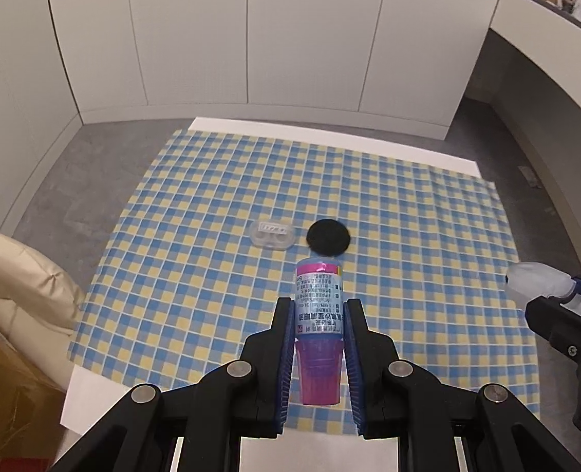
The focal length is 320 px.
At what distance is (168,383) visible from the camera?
0.288 metres

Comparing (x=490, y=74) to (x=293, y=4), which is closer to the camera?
(x=293, y=4)

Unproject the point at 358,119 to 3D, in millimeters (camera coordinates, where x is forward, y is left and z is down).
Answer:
(1283, -290, -507)

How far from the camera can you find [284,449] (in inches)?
10.14

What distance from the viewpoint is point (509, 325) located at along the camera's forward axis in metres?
0.332

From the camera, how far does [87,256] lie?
2.939 ft

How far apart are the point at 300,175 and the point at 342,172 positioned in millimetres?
66

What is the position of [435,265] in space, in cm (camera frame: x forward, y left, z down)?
(38.6, -19.2, 4.0)

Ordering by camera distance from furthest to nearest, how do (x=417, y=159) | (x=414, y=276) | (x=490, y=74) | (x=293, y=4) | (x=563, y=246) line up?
(x=490, y=74)
(x=563, y=246)
(x=293, y=4)
(x=417, y=159)
(x=414, y=276)

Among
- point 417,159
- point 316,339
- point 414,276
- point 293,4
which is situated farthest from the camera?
point 293,4

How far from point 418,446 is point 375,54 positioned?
1.255m

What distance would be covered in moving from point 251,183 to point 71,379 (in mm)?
364

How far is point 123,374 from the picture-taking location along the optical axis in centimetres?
28.8

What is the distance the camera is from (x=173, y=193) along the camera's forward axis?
1.447 feet

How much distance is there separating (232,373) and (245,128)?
20.41 inches

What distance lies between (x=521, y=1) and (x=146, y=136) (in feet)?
5.141

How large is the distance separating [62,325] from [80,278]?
63.0cm

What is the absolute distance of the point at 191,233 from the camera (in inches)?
15.74

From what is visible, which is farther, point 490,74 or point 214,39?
point 490,74

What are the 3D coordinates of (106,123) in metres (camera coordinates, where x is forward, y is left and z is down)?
(1.311, 0.934, -0.553)

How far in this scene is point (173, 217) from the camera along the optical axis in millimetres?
414

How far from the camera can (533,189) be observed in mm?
1174

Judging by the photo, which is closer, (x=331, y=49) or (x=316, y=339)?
(x=316, y=339)
